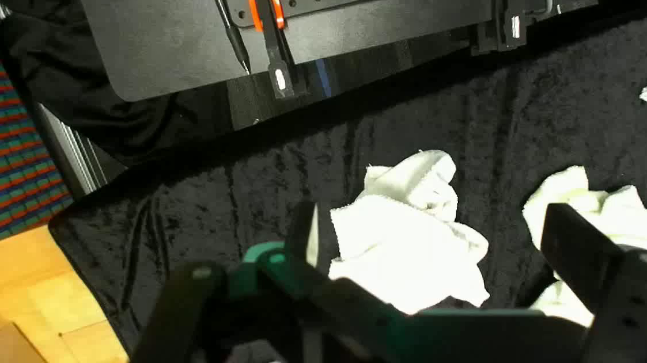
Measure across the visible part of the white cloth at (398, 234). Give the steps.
Physical span ≈ 15.1 cm
Edges: (338, 242), (467, 226)
Span in pixels = √((467 - 338)² + (242 - 226)²) = 130 px
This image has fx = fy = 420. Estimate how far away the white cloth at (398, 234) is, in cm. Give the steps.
Depth = focal length · physical span / span in pixels = 420 · 15.1 / 130 = 48.8 cm
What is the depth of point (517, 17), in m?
0.40
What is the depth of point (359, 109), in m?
0.50
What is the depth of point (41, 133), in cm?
144.9
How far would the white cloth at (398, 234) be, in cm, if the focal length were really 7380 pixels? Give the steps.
Depth = focal length · physical span / span in pixels = 7380 · 15.1 / 130 = 857.2 cm
